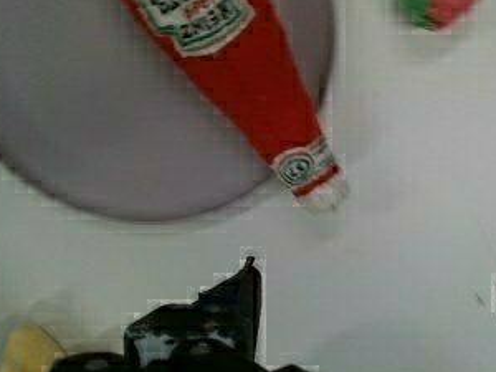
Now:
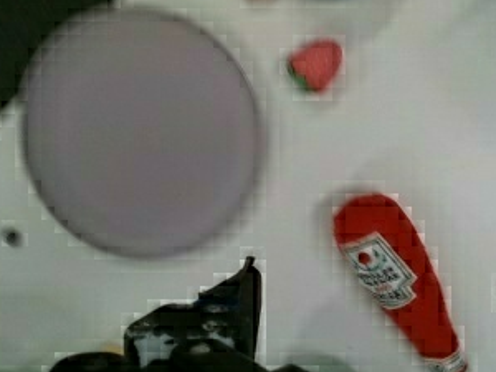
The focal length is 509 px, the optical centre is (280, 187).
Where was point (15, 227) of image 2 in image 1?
out of view
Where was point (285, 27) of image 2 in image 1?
out of view
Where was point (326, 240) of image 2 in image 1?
hidden
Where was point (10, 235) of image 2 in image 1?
out of view
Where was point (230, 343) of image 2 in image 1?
on the gripper
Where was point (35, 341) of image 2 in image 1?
out of view
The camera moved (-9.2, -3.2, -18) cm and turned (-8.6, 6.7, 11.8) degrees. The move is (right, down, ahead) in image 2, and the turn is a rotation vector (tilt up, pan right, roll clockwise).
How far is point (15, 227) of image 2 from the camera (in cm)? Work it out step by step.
Same point in image 1: out of view, so can't triangulate
Depth by eye: about 47.3 cm
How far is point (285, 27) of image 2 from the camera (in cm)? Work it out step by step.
Same point in image 1: out of view, so can't triangulate
Depth by eye: about 48.8 cm
